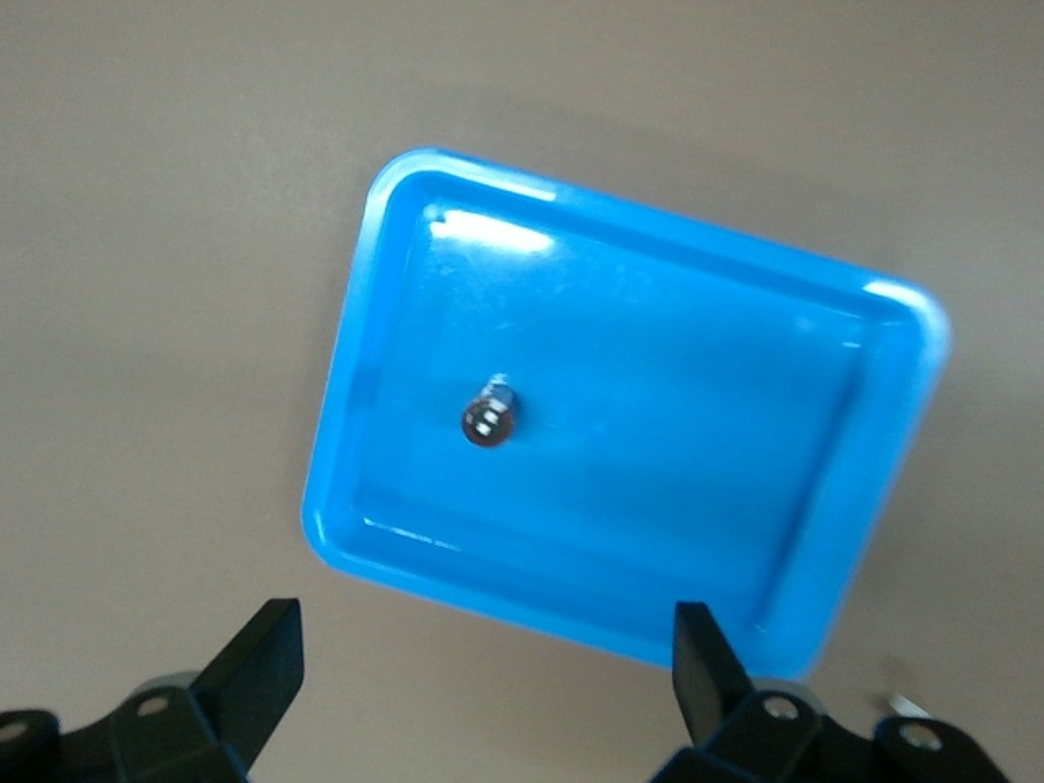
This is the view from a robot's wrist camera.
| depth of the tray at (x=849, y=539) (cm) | 37.4 |
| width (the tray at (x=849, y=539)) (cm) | 33.1 |
